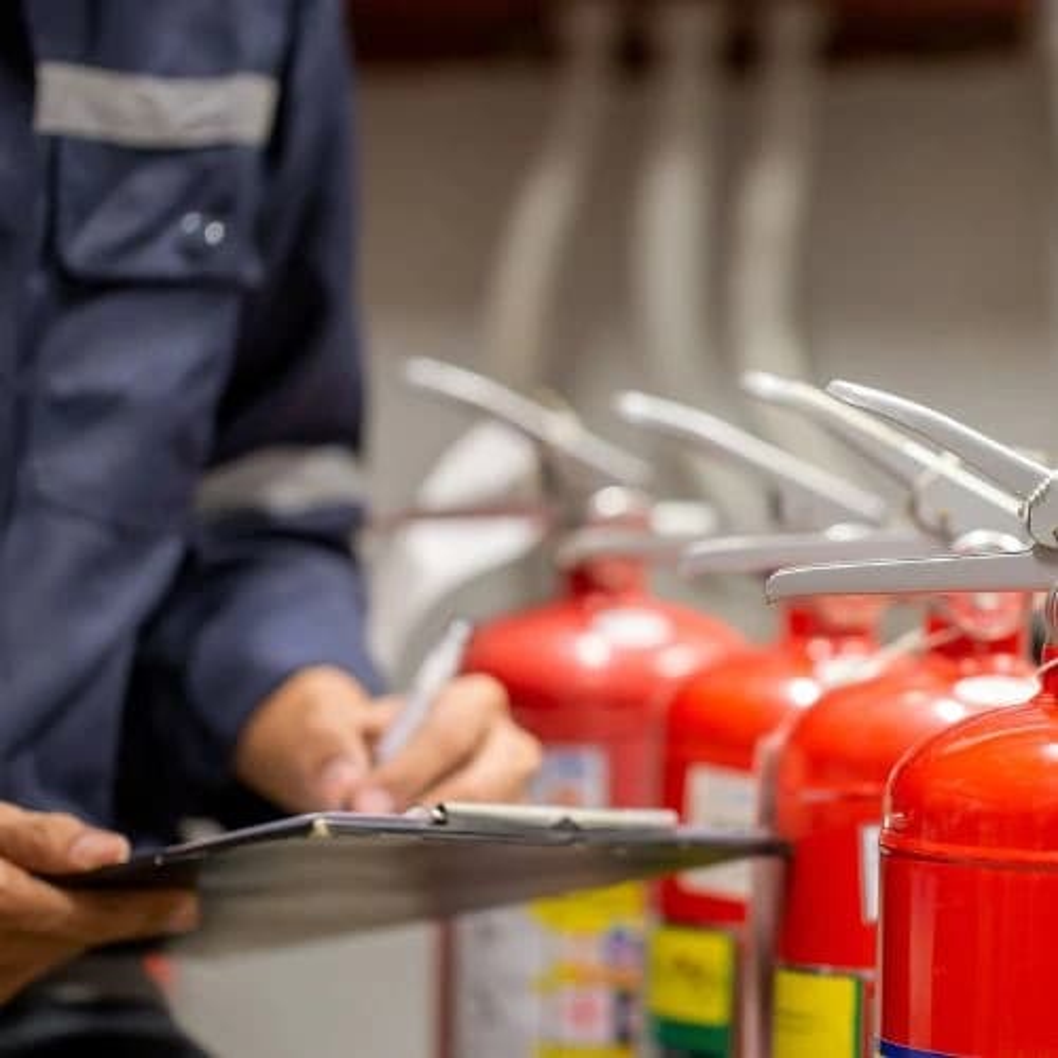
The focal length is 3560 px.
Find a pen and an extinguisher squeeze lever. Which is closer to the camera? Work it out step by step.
Pen: pixel (426, 688), depth ≈ 156.7 cm
Extinguisher squeeze lever: pixel (902, 462), depth ≈ 137.7 cm
Comparison: 137.7 < 156.7
Closer to the camera: extinguisher squeeze lever
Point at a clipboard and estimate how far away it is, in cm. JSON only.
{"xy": [409, 868], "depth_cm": 135.7}
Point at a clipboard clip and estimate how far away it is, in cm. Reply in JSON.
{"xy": [546, 817], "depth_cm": 129.1}
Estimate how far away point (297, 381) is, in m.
1.817
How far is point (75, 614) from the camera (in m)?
1.644
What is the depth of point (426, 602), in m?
2.151
